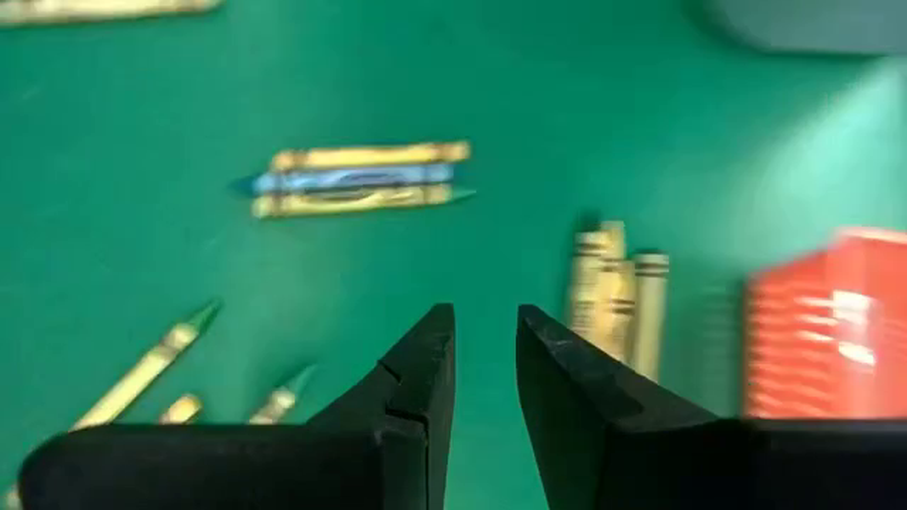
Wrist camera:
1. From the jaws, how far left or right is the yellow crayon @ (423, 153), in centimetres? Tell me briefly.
Best guess: 2.2 cm to the left.
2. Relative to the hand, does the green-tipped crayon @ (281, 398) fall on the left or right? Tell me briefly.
Left, no doubt.
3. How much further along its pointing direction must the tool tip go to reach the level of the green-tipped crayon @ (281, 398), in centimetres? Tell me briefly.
It's 5.2 cm.
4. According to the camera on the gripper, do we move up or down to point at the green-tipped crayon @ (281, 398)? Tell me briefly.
Down from the camera's view.
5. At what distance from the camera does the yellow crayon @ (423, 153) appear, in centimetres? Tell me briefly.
About 20.1 cm.
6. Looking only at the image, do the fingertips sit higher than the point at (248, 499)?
Yes.
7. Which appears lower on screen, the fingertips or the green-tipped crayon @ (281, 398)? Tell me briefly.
In the picture, the green-tipped crayon @ (281, 398) appears lower than the fingertips.
